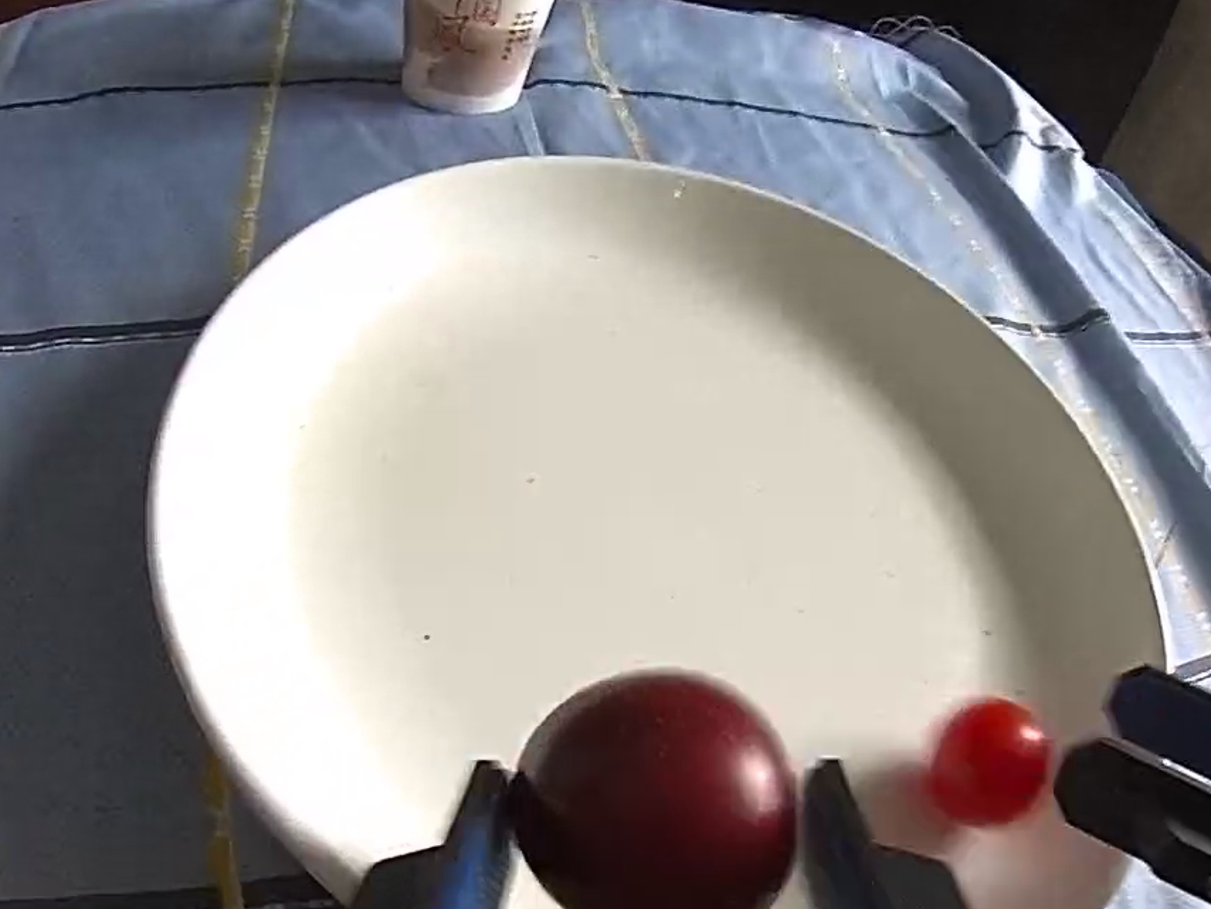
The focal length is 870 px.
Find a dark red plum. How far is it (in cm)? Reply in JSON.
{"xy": [658, 807], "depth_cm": 10.4}
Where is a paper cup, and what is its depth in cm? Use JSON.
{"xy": [481, 4], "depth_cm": 28.1}
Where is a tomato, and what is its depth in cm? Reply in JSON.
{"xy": [986, 760], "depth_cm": 17.8}
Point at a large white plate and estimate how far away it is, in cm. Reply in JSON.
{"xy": [528, 428], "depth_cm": 22.6}
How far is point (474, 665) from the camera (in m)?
0.18
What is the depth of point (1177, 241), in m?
1.32
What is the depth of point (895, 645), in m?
0.22
